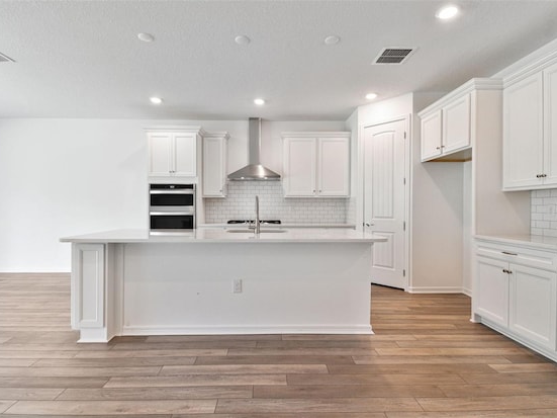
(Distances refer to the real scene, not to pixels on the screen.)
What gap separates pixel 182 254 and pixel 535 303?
2.93 m

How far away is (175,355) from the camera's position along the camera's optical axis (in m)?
2.33

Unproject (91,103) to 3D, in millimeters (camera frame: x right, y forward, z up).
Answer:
(-2854, 4493, 1601)

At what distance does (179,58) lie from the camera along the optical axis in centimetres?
310

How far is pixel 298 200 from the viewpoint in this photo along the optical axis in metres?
5.55

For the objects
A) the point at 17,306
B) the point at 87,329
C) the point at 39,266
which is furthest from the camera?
the point at 39,266

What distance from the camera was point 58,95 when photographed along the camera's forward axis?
4.16 metres

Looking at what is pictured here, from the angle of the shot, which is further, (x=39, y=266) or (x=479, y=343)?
(x=39, y=266)

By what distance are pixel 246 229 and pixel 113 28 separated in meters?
2.63

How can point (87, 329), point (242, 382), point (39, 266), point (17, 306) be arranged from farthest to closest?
1. point (39, 266)
2. point (17, 306)
3. point (87, 329)
4. point (242, 382)

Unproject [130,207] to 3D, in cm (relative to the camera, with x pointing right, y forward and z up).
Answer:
(-267, 535, 2)

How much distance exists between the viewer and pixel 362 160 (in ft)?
15.3

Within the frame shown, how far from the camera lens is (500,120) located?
9.99 feet

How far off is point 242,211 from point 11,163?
166 inches

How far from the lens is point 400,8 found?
236 centimetres

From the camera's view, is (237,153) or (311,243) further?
(237,153)

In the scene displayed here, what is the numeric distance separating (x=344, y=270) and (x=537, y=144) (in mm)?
2011

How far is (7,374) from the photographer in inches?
80.2

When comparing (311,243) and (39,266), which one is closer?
(311,243)

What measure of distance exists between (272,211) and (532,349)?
3.87 m

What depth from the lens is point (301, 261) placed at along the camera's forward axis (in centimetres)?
277

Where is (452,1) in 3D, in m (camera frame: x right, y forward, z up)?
(1.31, 2.31, 1.56)

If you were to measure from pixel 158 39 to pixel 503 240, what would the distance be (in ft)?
11.8
